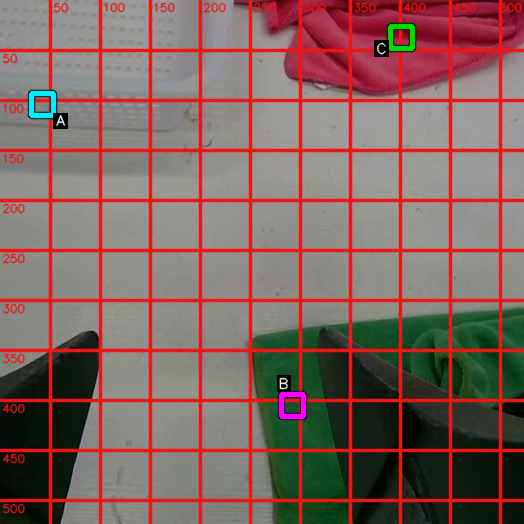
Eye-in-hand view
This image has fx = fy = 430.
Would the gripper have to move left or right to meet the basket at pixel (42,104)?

left

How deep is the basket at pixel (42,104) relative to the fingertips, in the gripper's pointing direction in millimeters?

237 mm

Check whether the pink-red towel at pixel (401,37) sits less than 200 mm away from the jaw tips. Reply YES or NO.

NO

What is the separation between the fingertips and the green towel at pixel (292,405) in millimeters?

210 mm

